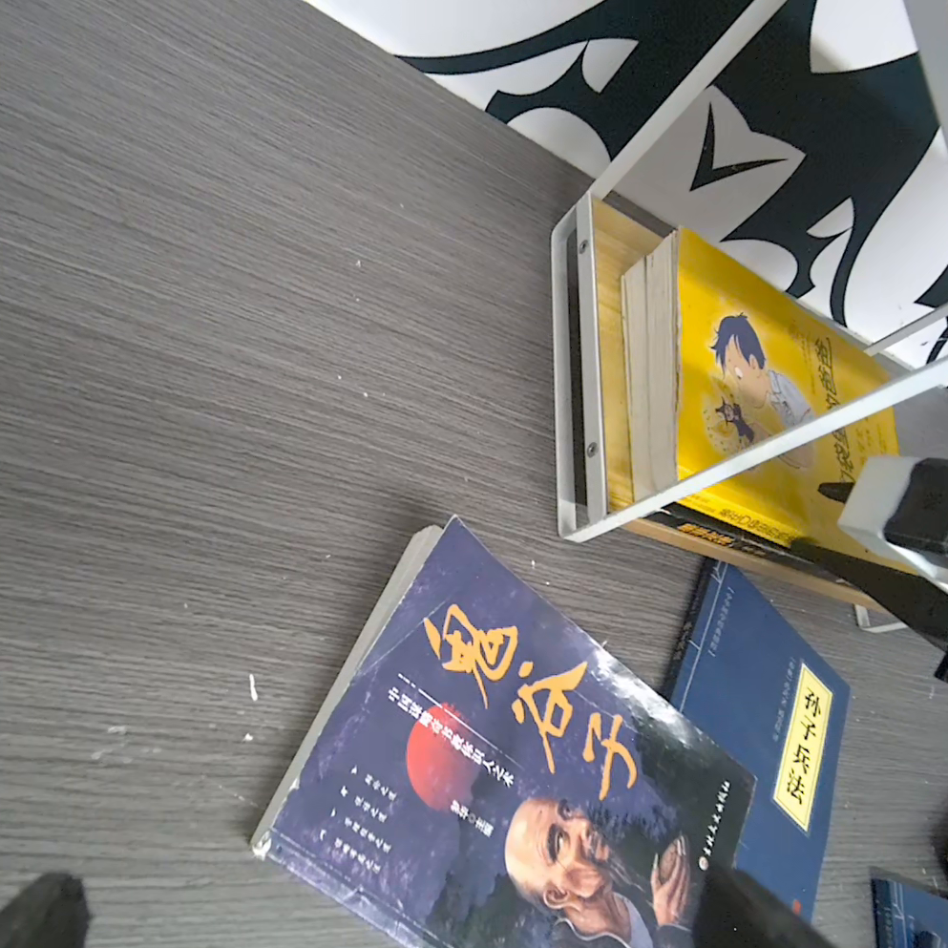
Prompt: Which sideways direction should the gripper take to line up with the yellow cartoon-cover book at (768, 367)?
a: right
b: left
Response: a

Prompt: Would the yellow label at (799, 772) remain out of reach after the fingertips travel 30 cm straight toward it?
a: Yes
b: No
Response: a

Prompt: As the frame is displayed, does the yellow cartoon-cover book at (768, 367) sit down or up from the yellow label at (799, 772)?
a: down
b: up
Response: b

